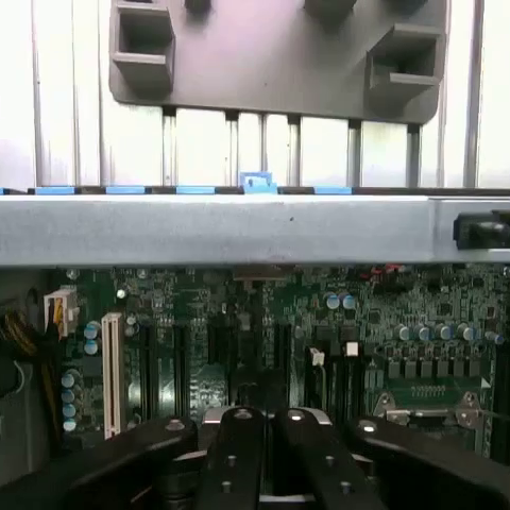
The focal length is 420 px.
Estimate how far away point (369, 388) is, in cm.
26.4
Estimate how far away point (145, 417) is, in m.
0.255
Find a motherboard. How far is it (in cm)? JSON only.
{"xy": [396, 342], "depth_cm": 26.2}
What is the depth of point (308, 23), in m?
0.259
